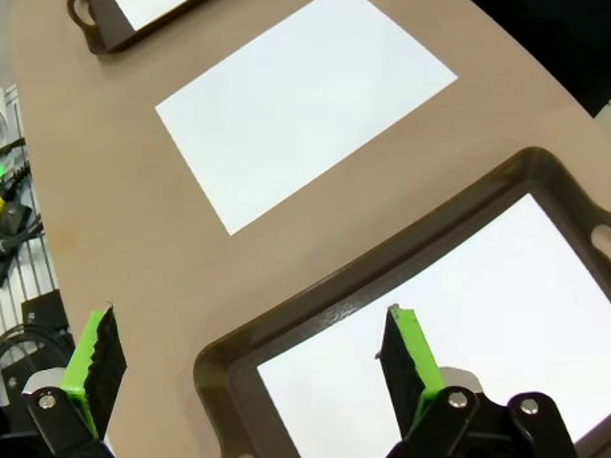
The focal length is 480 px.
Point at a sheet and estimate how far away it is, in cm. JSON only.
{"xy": [332, 76], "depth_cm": 53.0}
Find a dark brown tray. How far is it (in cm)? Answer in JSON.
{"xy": [240, 409], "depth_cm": 39.7}
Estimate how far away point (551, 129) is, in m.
0.421
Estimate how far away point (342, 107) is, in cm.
50.7
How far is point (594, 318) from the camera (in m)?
0.331
